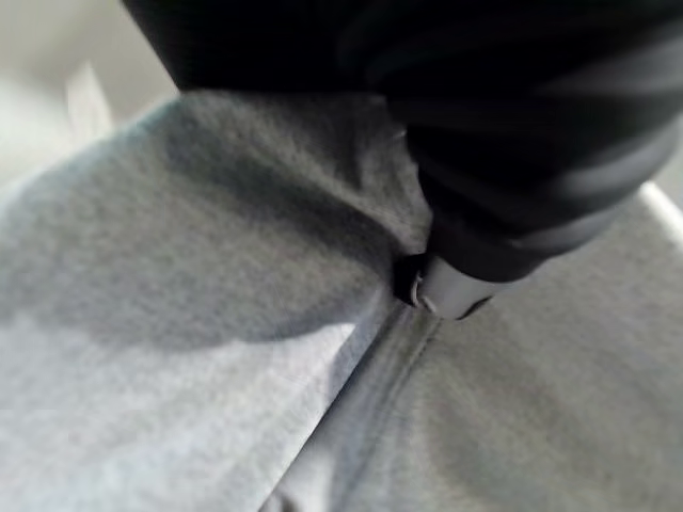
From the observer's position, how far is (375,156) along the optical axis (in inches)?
3.94

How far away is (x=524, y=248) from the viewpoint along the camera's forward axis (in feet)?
0.210

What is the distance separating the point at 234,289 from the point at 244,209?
0.021 m

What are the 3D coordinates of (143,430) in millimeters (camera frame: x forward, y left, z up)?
(76, 46, -36)

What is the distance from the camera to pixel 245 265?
0.289 ft

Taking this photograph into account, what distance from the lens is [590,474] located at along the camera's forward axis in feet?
0.274

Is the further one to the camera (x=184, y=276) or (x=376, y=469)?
(x=376, y=469)

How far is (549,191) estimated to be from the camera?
5.4 cm

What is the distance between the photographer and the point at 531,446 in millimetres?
89

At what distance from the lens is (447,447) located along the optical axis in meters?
0.119

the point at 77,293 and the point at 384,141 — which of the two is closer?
the point at 77,293

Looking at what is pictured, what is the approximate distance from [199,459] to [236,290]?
0.137 feet

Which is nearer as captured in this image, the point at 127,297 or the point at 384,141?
the point at 127,297

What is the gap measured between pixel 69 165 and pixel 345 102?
0.220ft

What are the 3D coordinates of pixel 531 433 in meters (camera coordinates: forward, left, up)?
(0.091, -0.050, -0.044)

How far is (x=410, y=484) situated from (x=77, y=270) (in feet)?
0.377

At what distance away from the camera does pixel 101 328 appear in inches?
2.87

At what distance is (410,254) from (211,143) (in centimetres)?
6.5

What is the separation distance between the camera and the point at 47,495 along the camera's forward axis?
65mm

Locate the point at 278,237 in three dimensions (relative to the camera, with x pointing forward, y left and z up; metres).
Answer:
(0.091, 0.019, 0.010)

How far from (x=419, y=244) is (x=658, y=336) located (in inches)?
2.57
